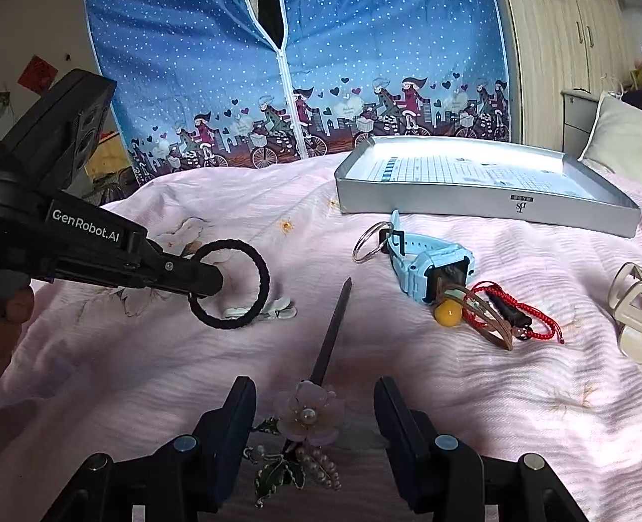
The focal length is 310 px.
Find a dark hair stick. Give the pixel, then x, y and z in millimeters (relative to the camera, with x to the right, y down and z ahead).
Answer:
[331, 328], at (7, 41, 186)

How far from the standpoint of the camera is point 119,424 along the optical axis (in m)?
0.118

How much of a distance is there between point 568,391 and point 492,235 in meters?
0.168

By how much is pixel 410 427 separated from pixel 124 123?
1.435m

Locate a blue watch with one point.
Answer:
(429, 268)

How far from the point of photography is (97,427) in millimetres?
115

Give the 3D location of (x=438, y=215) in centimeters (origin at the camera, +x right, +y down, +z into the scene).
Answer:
(11.4, -4.7, 28.6)

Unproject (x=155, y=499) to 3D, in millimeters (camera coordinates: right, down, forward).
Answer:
(-37, 51, 45)

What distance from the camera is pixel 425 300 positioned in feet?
0.667

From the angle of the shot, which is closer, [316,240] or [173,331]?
[173,331]

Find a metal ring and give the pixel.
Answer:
[369,242]

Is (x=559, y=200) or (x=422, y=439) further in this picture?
(x=559, y=200)

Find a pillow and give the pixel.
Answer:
(629, 153)

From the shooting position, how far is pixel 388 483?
0.091 m

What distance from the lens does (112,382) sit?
155mm

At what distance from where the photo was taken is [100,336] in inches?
8.32

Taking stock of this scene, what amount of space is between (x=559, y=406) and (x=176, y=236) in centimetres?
38.1

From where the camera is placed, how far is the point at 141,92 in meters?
0.939

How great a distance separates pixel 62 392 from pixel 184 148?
3.668 feet

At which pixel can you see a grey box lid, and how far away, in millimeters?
(484, 204), 258 millimeters

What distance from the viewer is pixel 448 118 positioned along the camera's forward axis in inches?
35.77

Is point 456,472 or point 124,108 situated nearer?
point 456,472

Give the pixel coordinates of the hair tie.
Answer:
[232,286]
